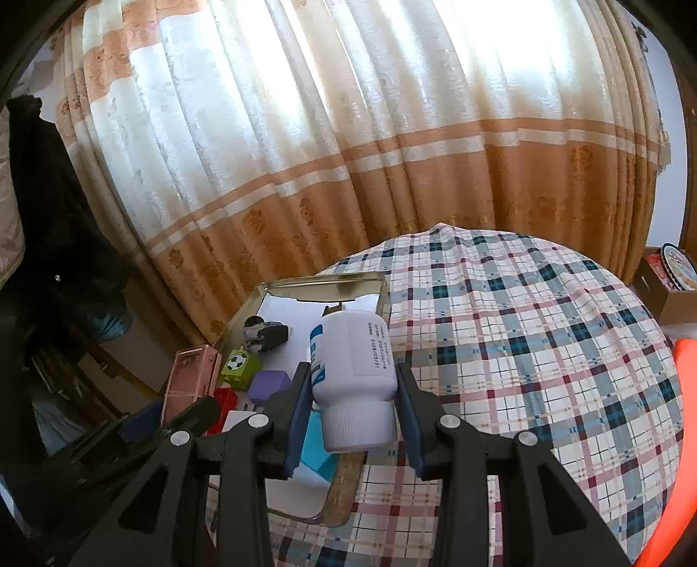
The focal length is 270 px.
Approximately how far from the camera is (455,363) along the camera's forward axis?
0.844ft

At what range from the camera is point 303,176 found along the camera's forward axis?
627mm

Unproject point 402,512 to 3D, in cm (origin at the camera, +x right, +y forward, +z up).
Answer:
(3.9, 15.7, -16.4)

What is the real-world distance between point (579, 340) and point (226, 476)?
319mm

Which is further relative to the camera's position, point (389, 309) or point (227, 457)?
point (389, 309)

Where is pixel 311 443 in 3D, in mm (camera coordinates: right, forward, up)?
(-32, 189, -113)

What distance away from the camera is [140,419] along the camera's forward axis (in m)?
0.13

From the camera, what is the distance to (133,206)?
701mm

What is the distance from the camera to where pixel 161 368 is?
1175 mm

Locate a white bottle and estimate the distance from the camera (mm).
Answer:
(355, 375), 94 mm

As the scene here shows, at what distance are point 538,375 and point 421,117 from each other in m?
0.53

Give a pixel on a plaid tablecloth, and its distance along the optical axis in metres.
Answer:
[523,349], 0.236 metres

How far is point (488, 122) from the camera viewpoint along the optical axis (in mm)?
436

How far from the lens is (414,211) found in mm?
604

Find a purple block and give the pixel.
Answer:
(269, 386)

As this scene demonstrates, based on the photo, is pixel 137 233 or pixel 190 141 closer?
pixel 190 141

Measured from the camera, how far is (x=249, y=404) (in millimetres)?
270

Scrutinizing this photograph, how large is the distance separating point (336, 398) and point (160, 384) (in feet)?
5.15

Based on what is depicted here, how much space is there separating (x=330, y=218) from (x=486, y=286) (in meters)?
0.48

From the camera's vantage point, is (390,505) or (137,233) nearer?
(390,505)
